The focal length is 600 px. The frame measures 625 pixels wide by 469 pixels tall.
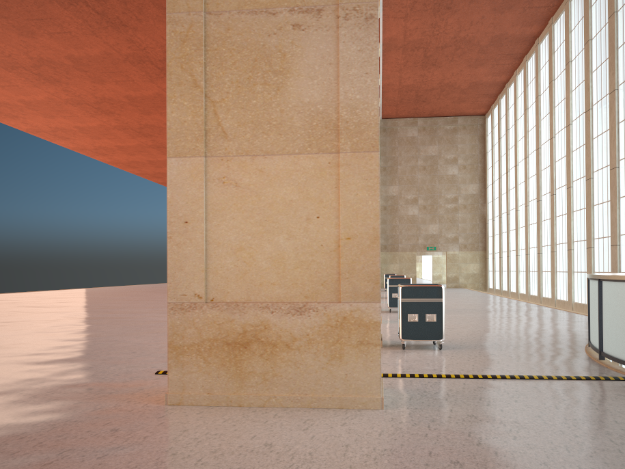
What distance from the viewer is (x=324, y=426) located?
7262 millimetres

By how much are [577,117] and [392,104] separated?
1015 inches

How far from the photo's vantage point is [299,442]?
657 centimetres

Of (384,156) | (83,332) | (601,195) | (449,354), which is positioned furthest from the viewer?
(384,156)

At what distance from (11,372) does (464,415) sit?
850 cm

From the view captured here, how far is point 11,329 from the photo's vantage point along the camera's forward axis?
65.7 feet

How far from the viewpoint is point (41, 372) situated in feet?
37.2

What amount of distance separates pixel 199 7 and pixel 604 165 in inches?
1015

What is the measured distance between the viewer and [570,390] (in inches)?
367

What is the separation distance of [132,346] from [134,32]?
30035mm

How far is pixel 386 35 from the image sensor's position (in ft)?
133

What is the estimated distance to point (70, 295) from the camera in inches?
1941

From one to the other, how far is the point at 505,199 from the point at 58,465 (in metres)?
50.5

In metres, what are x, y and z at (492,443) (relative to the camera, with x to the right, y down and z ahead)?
(1.96, 2.28, 6.50)

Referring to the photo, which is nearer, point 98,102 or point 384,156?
point 98,102

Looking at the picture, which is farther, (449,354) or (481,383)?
(449,354)

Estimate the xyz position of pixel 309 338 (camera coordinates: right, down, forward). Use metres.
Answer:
(-0.05, 1.44, 8.32)

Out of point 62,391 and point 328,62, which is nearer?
point 328,62

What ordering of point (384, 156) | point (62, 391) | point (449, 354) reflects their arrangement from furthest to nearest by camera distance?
point (384, 156), point (449, 354), point (62, 391)

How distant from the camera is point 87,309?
99.6 ft

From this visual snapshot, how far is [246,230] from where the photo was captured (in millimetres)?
8535

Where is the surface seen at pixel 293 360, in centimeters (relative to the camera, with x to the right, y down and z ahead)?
(-27, 175, 832)

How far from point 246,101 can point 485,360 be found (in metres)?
7.44
